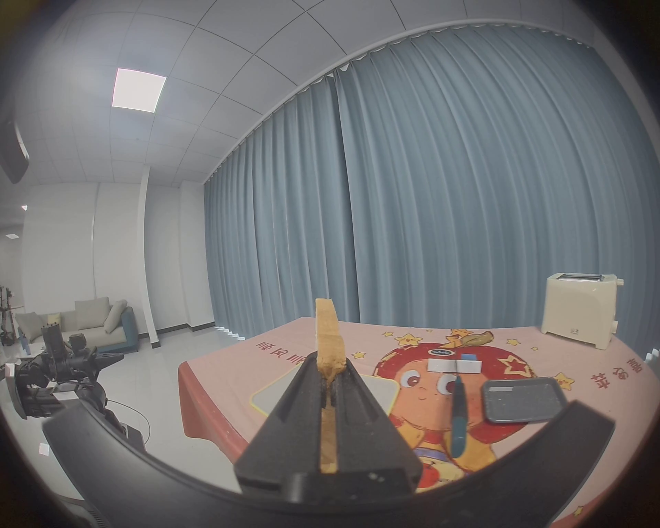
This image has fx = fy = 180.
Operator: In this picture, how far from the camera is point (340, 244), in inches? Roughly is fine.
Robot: Approximately 49 inches.
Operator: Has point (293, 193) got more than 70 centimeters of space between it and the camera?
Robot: Yes.
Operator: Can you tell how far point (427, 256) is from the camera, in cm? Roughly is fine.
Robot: Approximately 96 centimeters.
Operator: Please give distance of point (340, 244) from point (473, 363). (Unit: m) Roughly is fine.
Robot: Approximately 1.06 meters.
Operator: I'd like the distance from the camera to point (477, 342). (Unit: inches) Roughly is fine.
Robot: Approximately 15 inches.
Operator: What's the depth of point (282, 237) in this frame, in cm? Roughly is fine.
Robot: Approximately 165 centimeters.
